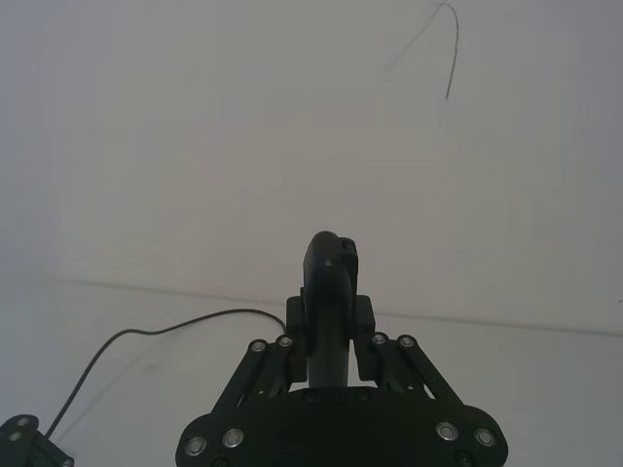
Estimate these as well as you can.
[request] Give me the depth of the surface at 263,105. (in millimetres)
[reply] About 560 millimetres.
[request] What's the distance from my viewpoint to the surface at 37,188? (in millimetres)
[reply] Roughly 722 millimetres.
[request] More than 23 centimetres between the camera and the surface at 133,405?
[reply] yep
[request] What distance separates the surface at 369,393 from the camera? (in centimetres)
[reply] Roughly 12 centimetres from the viewpoint.
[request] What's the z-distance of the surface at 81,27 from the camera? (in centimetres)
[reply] Estimated at 58 centimetres.
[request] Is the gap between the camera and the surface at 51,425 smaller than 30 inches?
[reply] yep
